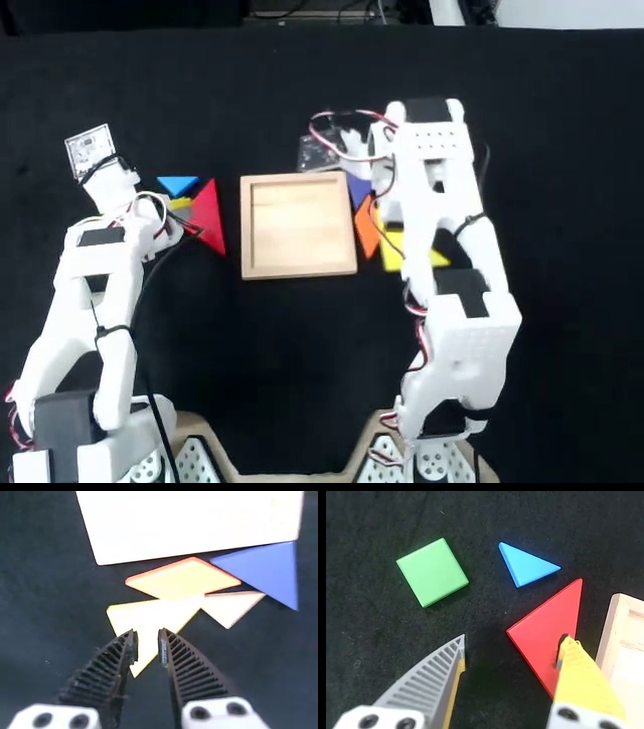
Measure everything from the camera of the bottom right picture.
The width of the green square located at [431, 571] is 0.034 metres.
